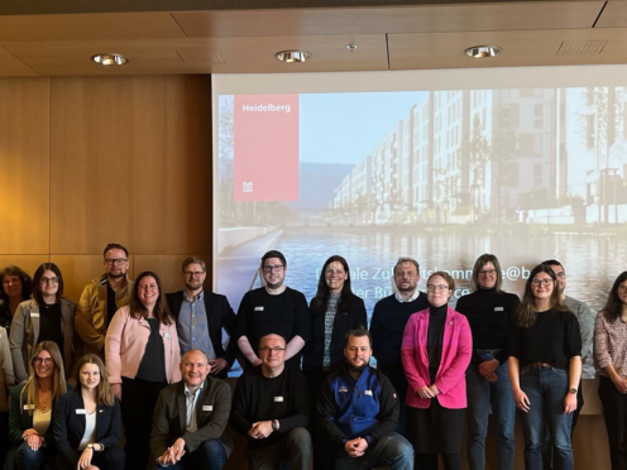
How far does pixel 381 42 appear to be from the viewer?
20.4 feet

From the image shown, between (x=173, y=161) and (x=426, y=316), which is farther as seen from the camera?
(x=173, y=161)

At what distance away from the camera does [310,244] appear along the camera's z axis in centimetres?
690

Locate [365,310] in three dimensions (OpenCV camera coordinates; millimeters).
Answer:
(360, 515, 6510)

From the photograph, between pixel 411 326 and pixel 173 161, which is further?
pixel 173 161

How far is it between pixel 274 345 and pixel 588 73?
300cm

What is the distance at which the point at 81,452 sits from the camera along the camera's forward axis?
559 cm

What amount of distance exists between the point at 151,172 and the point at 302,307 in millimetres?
1754

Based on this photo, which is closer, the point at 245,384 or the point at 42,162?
the point at 245,384

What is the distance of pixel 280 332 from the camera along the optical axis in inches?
242

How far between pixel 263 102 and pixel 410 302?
190 cm

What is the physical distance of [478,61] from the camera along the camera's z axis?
6.69 metres

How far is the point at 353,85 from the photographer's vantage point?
6.98m

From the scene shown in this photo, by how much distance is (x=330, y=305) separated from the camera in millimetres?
6294

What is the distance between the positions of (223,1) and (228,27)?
13.1 inches

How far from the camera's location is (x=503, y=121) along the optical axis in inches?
267

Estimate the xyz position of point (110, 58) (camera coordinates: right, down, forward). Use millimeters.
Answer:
(-1408, -1225, 6722)

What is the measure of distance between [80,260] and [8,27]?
191 centimetres

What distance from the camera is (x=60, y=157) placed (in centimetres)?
727

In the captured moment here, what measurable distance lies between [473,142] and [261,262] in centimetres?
174

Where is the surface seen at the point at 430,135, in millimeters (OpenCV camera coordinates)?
(841, -712, 6838)
